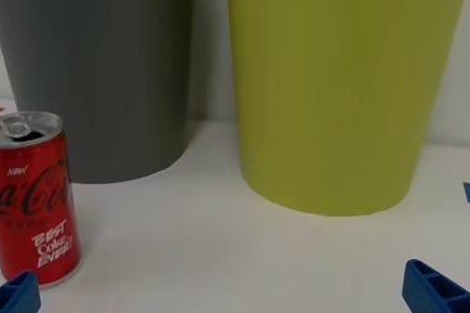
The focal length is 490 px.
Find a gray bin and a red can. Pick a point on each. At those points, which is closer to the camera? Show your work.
Gray bin: at (88, 36), depth ≈ 38.1 cm
Red can: at (29, 195), depth ≈ 28.5 cm
Depths: 28.5 < 38.1
Answer: red can
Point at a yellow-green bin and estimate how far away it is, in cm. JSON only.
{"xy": [349, 49], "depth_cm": 33.2}
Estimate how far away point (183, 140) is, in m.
0.500
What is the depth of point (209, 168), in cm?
47.3
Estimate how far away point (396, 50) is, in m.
0.334
